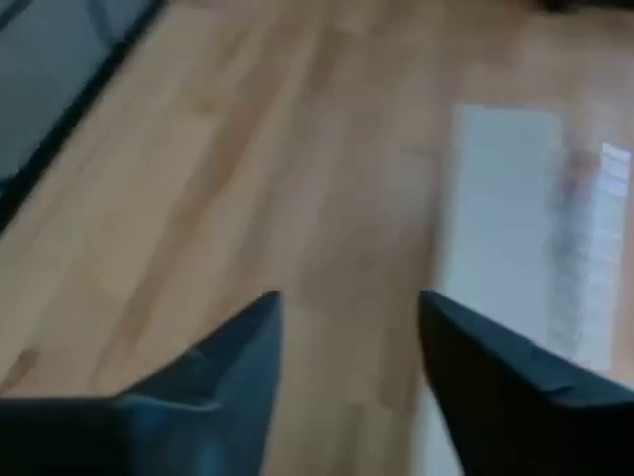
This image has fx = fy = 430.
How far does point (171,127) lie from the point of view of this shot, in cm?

That's 31.2 centimetres.

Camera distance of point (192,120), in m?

Maybe 0.314 metres.

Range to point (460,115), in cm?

Depth: 32.0 centimetres.

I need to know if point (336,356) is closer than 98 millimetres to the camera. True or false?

false

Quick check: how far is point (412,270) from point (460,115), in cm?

Estimated: 13.8 centimetres.

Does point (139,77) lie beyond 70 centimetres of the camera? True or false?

false

